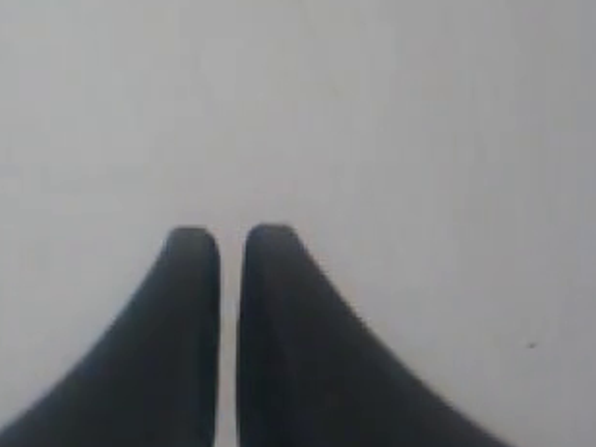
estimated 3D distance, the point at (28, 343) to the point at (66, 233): 3.0 centimeters
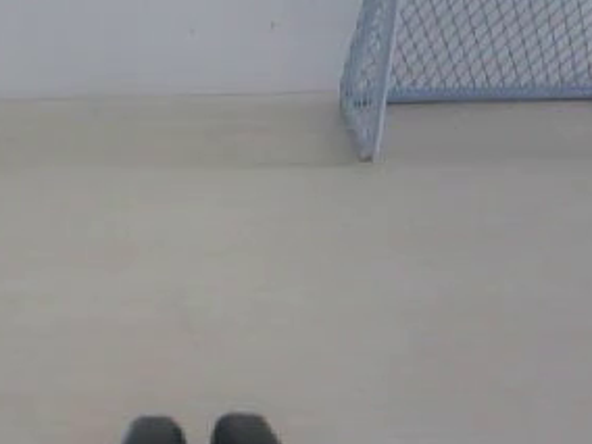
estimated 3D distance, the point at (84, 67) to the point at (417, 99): 22.2 centimeters
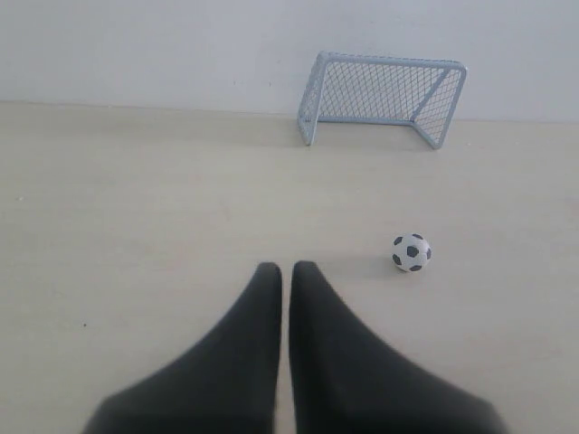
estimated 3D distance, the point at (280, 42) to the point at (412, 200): 29.1 centimeters
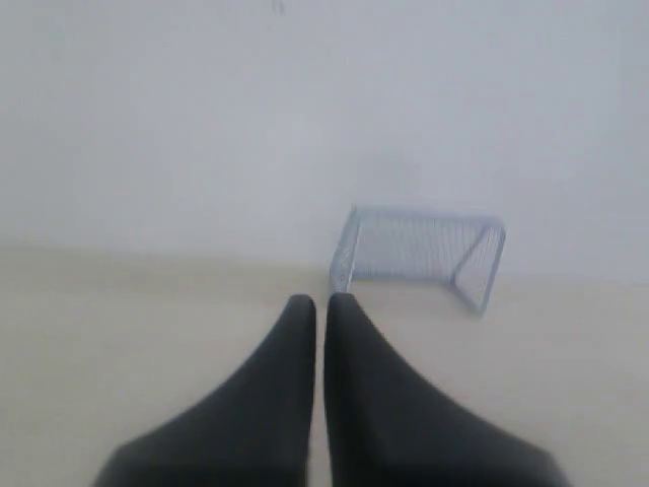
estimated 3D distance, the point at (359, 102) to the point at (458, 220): 19.7 centimeters
